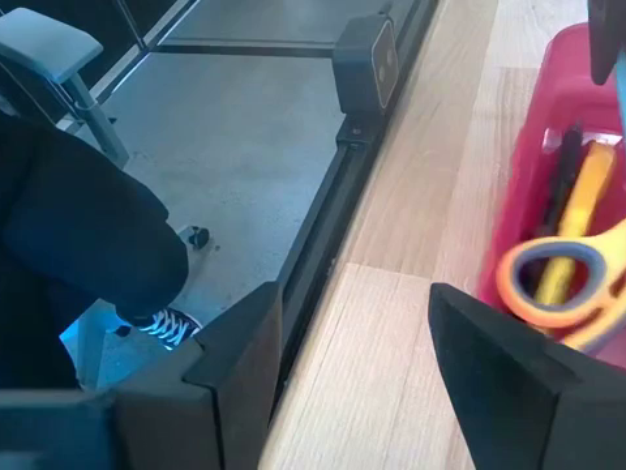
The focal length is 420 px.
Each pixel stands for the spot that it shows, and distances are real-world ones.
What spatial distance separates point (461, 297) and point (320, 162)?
142.8 cm

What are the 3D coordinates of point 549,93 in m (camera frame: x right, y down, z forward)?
(0.143, -0.086, 0.251)

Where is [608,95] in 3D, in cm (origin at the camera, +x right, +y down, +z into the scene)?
(17.9, -8.4, 25.1)

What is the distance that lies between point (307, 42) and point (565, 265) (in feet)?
6.81

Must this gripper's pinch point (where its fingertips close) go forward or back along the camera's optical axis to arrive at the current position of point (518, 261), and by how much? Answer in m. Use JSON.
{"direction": "forward", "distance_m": 0.082}

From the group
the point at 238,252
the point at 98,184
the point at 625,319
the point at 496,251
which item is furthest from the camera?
the point at 238,252

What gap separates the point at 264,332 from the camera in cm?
7.8

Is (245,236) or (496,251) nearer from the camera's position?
(496,251)

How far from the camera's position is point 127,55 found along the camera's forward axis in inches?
92.24

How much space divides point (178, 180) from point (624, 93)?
155.8cm

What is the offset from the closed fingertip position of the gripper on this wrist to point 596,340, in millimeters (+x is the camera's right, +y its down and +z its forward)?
(101, 23, 58)

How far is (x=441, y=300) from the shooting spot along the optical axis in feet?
0.32

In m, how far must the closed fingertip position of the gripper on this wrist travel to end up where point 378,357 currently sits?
0.09

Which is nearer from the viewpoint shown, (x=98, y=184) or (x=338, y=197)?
(x=338, y=197)

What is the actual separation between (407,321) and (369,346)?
21 millimetres

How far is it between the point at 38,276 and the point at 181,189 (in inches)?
38.78

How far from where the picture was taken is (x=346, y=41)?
0.840ft

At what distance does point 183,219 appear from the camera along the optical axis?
1.47 metres

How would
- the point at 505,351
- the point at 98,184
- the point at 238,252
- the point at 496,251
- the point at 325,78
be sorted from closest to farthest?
the point at 505,351
the point at 496,251
the point at 98,184
the point at 238,252
the point at 325,78

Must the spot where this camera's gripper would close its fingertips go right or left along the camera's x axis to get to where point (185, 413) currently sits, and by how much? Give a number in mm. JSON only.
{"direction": "left", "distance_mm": 26}

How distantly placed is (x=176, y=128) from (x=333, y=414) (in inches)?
71.97

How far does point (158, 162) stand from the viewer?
1.71m

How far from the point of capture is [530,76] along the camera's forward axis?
0.942 ft

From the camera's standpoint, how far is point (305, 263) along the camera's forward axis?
22.9 cm

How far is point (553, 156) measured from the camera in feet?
0.76

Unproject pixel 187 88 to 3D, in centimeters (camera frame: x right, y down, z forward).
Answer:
(-59.4, -69.4, 201.4)

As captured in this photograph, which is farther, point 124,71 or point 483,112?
point 124,71
